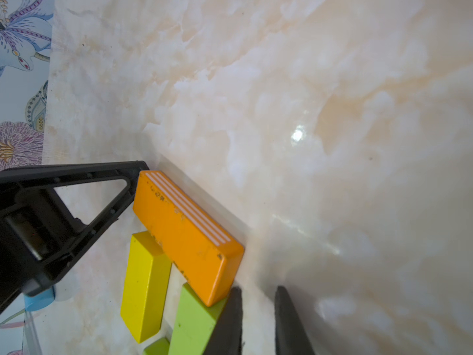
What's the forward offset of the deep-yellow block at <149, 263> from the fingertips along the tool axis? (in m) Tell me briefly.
That'd be 0.036 m.
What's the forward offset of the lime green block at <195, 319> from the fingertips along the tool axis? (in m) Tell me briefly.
That'd be 0.006 m.
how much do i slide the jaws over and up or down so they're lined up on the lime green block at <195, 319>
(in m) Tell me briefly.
Slide 0.034 m left and 0.019 m down.
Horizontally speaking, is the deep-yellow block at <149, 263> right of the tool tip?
No.
